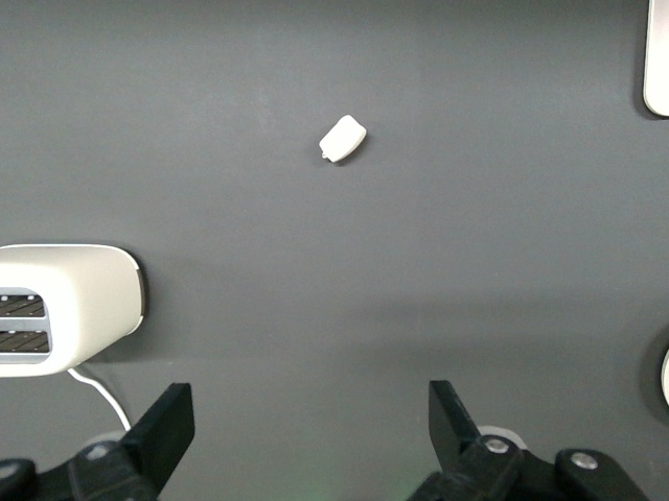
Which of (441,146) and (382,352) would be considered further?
(382,352)

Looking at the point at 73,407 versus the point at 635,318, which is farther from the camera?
the point at 73,407

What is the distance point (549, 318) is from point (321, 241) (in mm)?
348

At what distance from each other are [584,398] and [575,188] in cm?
31.3

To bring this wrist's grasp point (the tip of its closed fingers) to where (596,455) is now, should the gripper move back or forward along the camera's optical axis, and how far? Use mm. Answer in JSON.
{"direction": "back", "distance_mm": 67}

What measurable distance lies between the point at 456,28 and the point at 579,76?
0.175 metres

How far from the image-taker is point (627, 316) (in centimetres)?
58.0

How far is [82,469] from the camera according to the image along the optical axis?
100 millimetres

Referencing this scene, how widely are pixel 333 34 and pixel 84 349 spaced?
1.637 ft

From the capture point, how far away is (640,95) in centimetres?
53.2

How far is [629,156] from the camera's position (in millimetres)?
545

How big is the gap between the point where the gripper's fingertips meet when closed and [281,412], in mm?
493

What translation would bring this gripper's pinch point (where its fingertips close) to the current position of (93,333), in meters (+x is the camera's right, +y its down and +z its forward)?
(-0.280, 0.031, 0.314)

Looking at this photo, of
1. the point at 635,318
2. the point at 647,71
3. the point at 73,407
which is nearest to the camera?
the point at 647,71

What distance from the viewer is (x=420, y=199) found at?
0.561 meters

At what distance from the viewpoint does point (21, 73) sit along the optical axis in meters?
0.547

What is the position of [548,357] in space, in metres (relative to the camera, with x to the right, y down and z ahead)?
(0.310, 0.151, 0.592)

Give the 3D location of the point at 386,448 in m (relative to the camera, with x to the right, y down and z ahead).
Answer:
(0.075, 0.298, 0.622)

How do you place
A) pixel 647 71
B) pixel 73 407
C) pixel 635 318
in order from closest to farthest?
pixel 647 71 < pixel 635 318 < pixel 73 407

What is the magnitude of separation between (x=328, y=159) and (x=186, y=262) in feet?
0.827

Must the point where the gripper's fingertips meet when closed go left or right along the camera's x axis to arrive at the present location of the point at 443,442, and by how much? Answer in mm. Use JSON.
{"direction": "right", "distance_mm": 45}

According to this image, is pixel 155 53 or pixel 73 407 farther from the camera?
pixel 73 407

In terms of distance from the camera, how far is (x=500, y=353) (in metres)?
0.592

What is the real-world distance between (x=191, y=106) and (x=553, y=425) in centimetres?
70.1

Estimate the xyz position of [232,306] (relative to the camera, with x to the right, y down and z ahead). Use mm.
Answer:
(-154, 75, 592)

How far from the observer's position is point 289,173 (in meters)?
0.560

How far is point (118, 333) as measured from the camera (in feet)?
1.772
